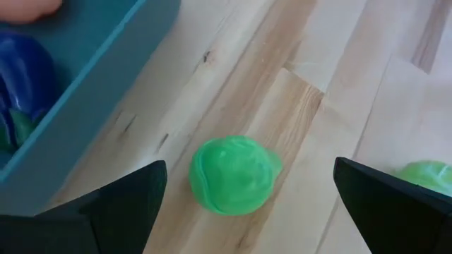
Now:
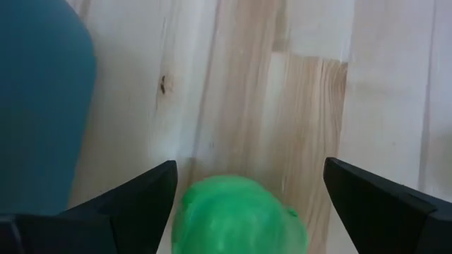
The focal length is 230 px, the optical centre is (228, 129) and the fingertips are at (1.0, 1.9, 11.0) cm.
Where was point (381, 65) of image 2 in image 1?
[343, 103]
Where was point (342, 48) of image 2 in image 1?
[324, 82]
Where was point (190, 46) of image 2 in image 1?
[233, 41]
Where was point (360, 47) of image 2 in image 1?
[334, 87]
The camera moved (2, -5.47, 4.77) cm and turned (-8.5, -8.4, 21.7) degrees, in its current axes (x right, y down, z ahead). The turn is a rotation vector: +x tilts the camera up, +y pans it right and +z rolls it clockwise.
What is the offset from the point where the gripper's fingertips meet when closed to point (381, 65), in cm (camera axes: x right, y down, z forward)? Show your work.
Match in image 1: (343, 103)
Lens distortion: small
Corrected for the turn = (343, 103) rotated by (8.5, 8.4, -21.7) degrees = (367, 11)
Disparity in y = 11 - 65 = -54 px
Pixels from centre = 11 - 129 = -118 px
Depth = (focal length * move down - pixels from centre * move ahead) / disparity = (230 * (-5.47) - (-118) * 4.77) / (-54) = (-1258.1 - (-562.86)) / (-54) = -695.24 / (-54) = 12.9 cm
Right of the camera = (x - centre x) * depth / focal length = (381 - 228) * 12.9 / 230 = 8.6 cm
Down from the camera = (y - centre y) * depth / focal length = (65 - 129) * 12.9 / 230 = -3.6 cm
From the fingertips = (right, down, depth) - fingertips = (8.6, -3.6, 12.9) - (1.0, 1.9, 11.0) = (7.6, -5.5, 1.9) cm
Between the fingers? no
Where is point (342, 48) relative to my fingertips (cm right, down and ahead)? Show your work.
Match in image 1: (324, 82)
Lens distortion: small
Corrected for the turn = (324, 82) rotated by (8.5, 8.4, -21.7) degrees = (337, -3)
Disparity in y = -3 - 48 = -51 px
Pixels from centre = -3 - 129 = -132 px
Depth = (focal length * move down - pixels from centre * move ahead) / disparity = (230 * (-5.47) - (-132) * 4.77) / (-51) = (-1258.1 - (-629.64)) / (-51) = -628.46 / (-51) = 12.3 cm
Right of the camera = (x - centre x) * depth / focal length = (342 - 228) * 12.3 / 230 = 6.1 cm
Down from the camera = (y - centre y) * depth / focal length = (48 - 129) * 12.3 / 230 = -4.3 cm
From the fingertips = (right, down, depth) - fingertips = (6.1, -4.3, 12.3) - (1.0, 1.9, 11.0) = (5.1, -6.2, 1.3) cm
Between the fingers? no
